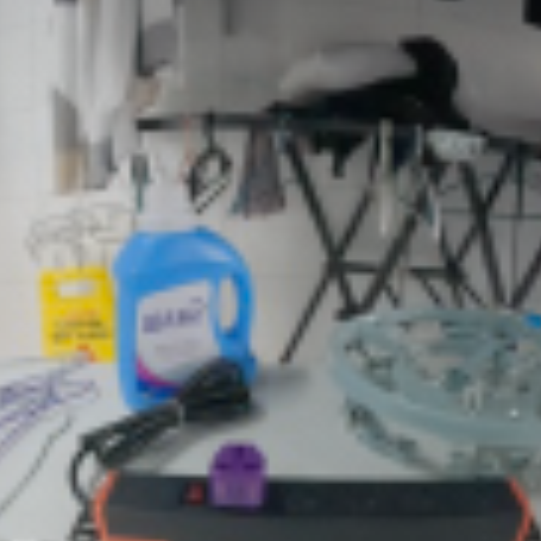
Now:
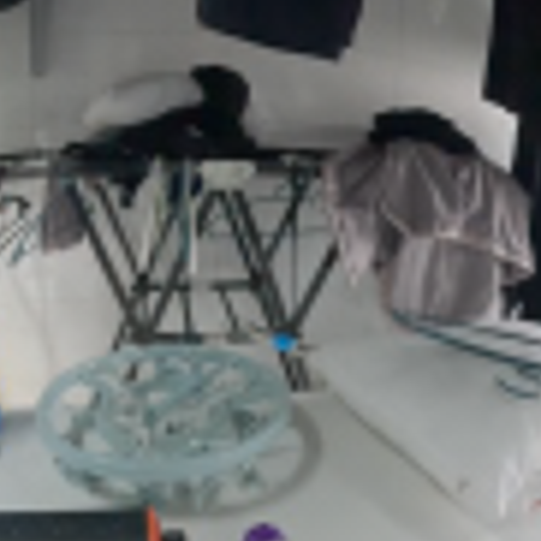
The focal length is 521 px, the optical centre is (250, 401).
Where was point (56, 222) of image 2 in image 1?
[259, 186]
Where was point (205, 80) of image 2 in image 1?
[415, 51]
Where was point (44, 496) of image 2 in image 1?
[348, 463]
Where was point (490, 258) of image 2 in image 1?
out of view
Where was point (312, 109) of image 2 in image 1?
[504, 98]
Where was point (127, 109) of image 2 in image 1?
[336, 74]
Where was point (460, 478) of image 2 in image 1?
out of view
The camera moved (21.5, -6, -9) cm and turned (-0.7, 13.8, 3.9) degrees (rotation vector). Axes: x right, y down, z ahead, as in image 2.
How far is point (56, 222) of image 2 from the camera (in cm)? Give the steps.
Match in image 1: (259, 186)
Lens distortion: too large to triangulate
Estimated depth: about 127.4 cm
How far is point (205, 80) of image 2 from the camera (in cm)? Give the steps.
Match in image 1: (415, 51)
Lens distortion: too large to triangulate
Estimated depth: about 117.7 cm
